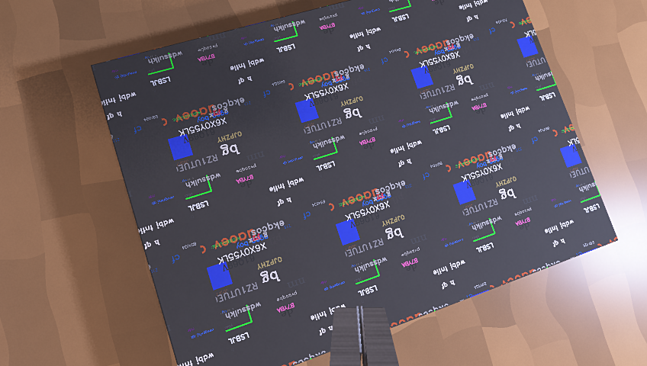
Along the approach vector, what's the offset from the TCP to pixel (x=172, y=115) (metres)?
approximately 0.105m

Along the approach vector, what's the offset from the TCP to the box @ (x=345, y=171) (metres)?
approximately 0.095m

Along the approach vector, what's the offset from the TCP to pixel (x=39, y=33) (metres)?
approximately 0.155m

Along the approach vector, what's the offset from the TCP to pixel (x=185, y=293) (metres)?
approximately 0.046m

